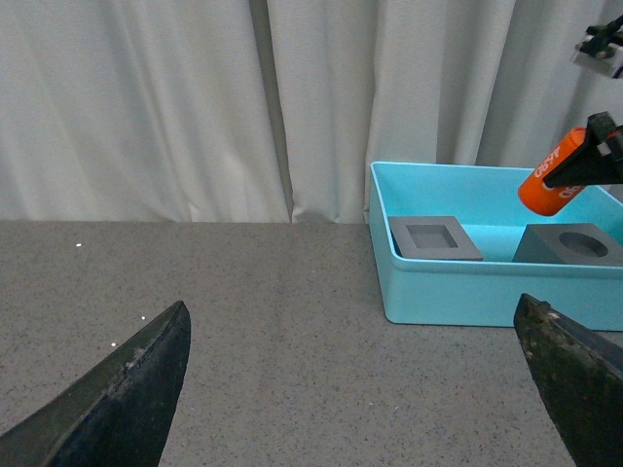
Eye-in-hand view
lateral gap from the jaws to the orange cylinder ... right 23.1 cm
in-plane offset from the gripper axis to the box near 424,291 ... right 11.1 cm, down 18.8 cm
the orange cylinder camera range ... 39.4 cm
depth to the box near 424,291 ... 41.3 cm
